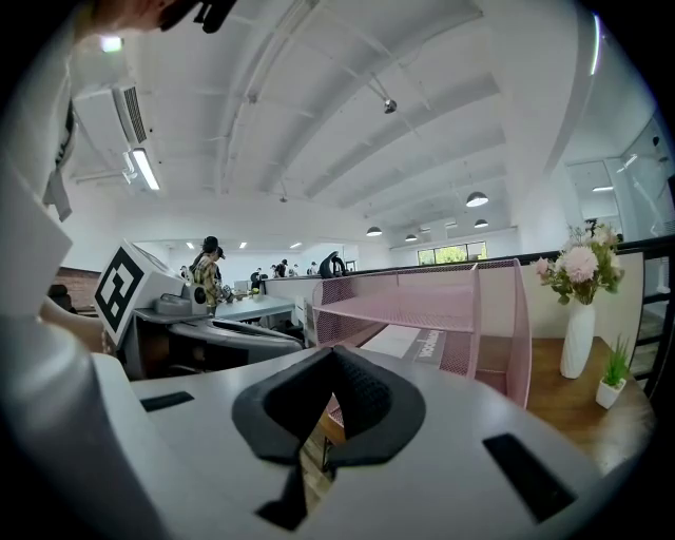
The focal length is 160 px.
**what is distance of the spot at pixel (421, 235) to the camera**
Approx. 586 cm.

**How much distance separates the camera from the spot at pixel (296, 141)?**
Approx. 267 cm.

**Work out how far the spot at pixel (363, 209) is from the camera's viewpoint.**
Approx. 567 cm.

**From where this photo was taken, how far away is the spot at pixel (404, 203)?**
Approx. 486 cm.

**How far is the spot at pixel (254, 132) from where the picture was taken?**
Approx. 214 cm.

